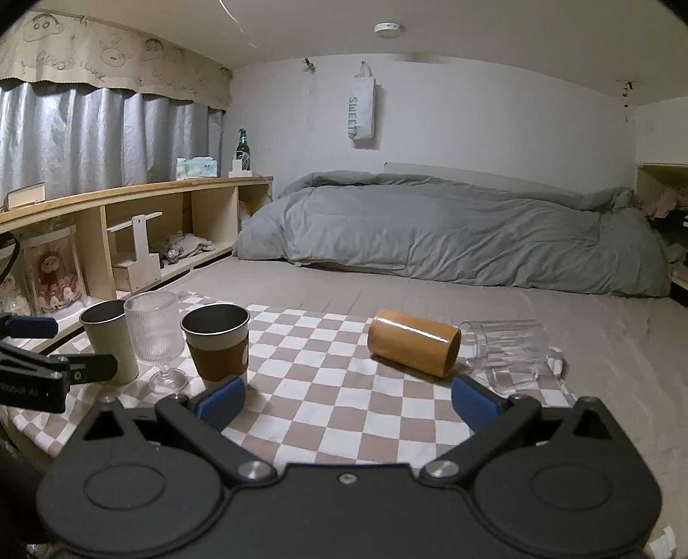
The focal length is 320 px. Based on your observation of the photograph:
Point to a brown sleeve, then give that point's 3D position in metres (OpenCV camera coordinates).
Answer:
(221, 363), at (-0.142, 0.071, 0.326)

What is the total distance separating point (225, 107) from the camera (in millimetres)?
1378

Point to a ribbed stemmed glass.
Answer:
[154,342]

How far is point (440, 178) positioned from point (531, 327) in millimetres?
1093

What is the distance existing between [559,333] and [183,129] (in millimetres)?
1620

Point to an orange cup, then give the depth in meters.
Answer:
(413, 343), 0.411 meters

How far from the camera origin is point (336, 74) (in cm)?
125.5

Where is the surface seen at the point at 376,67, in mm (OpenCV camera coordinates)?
(119, -1078, 1206)

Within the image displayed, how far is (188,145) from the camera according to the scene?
1206 mm

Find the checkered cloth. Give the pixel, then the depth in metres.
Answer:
[326, 387], 0.394 metres

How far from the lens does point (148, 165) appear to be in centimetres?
102.6

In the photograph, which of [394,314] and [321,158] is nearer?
[394,314]

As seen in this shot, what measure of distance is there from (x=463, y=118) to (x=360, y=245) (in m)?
0.80

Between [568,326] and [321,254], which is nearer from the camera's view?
[568,326]

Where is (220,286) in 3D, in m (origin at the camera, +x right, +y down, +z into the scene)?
(-0.383, -0.036, 0.886)

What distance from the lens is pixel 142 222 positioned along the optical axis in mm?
717

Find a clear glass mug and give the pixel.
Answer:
[507,351]

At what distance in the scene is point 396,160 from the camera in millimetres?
1363

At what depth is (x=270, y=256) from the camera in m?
1.16

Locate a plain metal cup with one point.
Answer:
(107,340)

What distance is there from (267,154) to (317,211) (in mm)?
575

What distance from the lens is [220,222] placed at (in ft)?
4.13

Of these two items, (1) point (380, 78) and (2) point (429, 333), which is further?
(1) point (380, 78)
